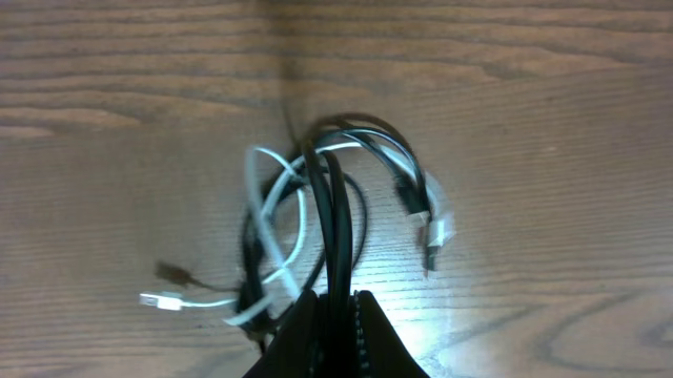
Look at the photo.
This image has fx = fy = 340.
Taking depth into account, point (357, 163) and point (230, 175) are 9.1 cm apart.
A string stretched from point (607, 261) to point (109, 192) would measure 38.6 cm.
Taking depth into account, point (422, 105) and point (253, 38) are 12.3 cm apart.
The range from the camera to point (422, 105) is 24.0 cm.
